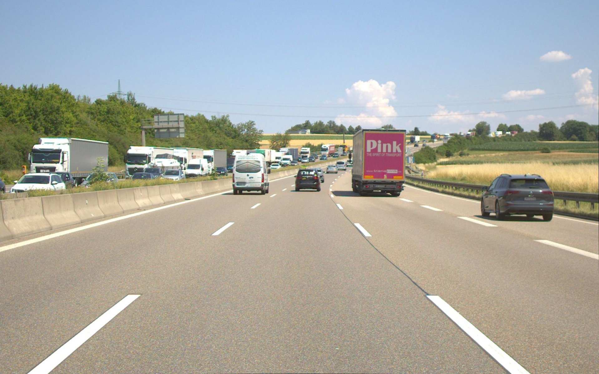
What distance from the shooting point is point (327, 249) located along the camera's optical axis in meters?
20.1

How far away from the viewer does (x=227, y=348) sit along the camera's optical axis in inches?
361

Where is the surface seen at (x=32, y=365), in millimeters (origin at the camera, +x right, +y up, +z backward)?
(-2053, -1405, -8298)

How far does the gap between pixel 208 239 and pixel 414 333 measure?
12.9 meters

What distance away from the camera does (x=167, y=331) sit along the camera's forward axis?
10079mm

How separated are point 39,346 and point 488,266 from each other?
9562 millimetres

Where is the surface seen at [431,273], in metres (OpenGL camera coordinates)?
(1.98, -1.33, -15.85)

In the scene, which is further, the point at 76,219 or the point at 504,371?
the point at 76,219

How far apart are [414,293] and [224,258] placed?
18.3ft

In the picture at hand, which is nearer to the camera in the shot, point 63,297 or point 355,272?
point 63,297

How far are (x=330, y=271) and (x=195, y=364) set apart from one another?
25.0 ft

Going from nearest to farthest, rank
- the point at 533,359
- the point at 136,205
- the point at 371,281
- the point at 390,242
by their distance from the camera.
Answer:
the point at 533,359 → the point at 371,281 → the point at 390,242 → the point at 136,205

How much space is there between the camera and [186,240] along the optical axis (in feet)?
73.8

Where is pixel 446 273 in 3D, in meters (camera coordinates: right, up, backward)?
(2.21, -1.33, -15.83)

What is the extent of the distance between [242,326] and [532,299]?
13.4 feet

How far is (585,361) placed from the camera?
872 centimetres

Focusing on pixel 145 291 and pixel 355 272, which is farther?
pixel 355 272

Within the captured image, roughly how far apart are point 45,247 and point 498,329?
11806 millimetres

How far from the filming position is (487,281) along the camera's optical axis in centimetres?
1473

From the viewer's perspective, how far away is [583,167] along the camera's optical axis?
5723cm

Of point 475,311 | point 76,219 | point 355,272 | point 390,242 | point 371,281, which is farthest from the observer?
point 76,219

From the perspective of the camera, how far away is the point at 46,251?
1884 cm

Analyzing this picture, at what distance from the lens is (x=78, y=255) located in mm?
18191
